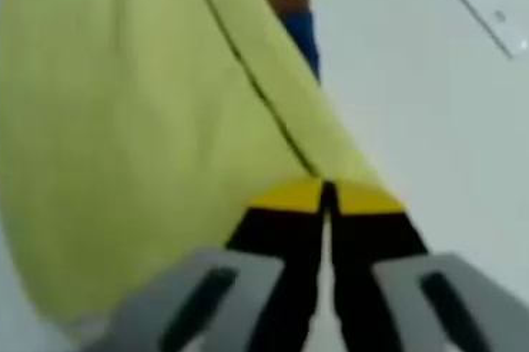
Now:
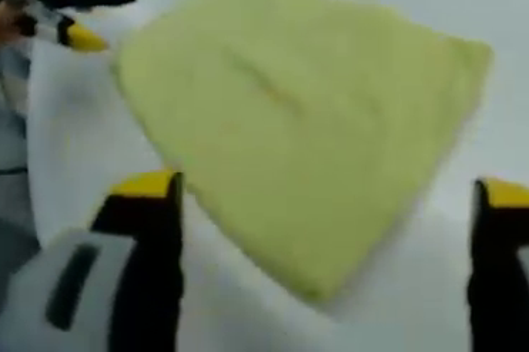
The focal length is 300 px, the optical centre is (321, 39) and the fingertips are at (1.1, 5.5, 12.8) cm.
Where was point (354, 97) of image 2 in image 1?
[193, 112]
